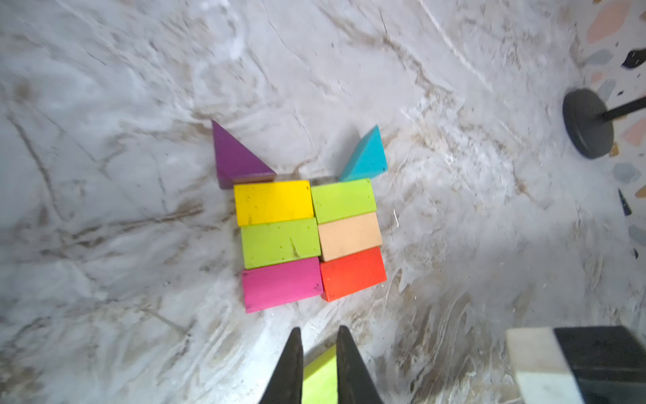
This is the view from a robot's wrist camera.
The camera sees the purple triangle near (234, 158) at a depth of 15.9 cm.
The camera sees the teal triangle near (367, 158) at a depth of 19.7 cm.
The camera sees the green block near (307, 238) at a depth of 18.4 cm.
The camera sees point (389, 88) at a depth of 25.6 cm.
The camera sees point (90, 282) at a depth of 14.6 cm.
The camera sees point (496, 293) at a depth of 26.7 cm.
